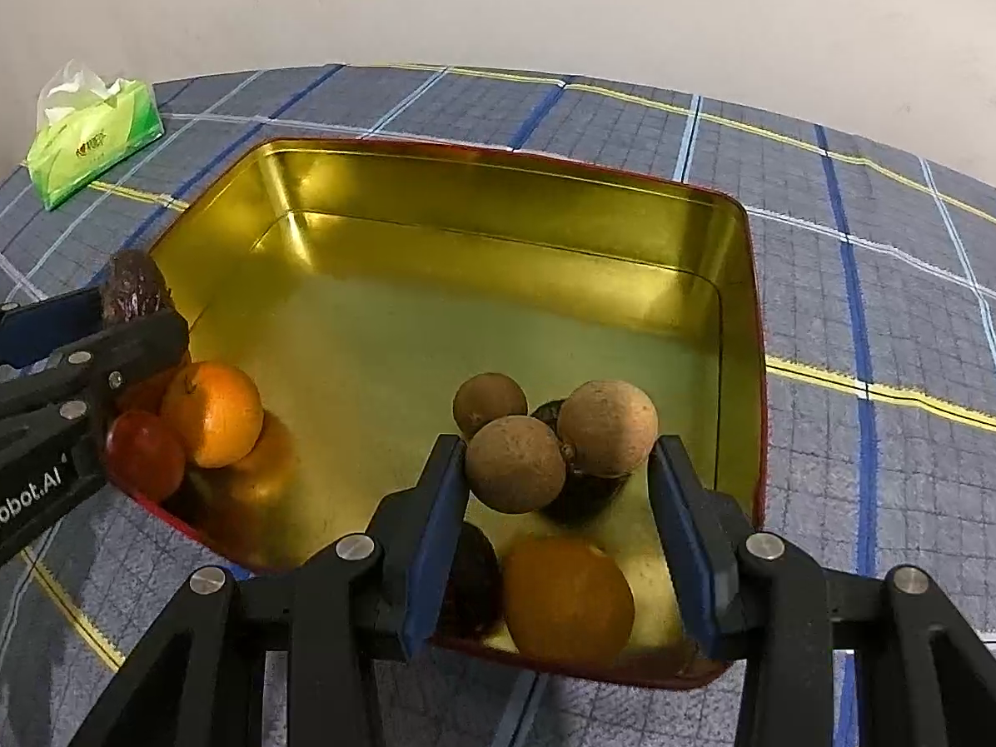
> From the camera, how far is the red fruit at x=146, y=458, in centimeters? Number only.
11.7
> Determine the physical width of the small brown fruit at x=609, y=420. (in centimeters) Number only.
2.3
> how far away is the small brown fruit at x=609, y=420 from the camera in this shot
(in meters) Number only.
0.112
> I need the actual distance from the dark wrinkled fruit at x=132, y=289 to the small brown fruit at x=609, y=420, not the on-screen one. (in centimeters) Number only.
14.8
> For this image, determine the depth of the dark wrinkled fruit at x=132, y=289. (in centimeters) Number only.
12.0
